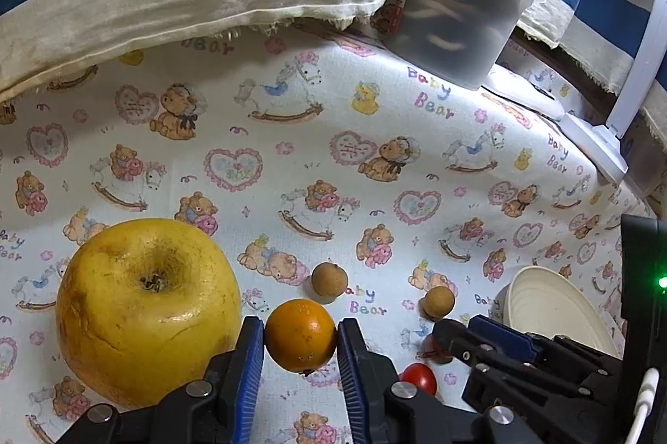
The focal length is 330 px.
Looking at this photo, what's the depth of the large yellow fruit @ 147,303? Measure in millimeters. 111 millimeters
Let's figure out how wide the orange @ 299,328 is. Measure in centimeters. 2.7 centimeters
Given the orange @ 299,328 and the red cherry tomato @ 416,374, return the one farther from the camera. the red cherry tomato
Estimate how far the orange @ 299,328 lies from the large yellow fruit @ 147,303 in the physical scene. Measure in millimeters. 56 millimeters
